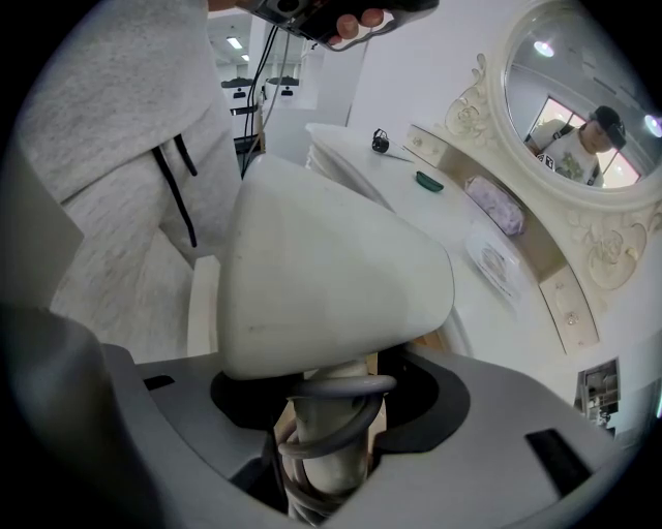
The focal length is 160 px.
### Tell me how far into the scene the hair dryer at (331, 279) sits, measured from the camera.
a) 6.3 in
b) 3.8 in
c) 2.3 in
c

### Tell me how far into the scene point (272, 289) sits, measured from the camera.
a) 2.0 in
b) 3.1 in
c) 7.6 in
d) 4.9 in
a

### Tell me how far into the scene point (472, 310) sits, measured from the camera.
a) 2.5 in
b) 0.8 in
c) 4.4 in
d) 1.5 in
c

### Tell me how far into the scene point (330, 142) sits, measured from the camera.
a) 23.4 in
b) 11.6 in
b

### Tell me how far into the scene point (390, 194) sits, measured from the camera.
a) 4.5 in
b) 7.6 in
b

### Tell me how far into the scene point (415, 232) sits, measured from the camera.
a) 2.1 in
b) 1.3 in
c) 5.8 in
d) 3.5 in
d

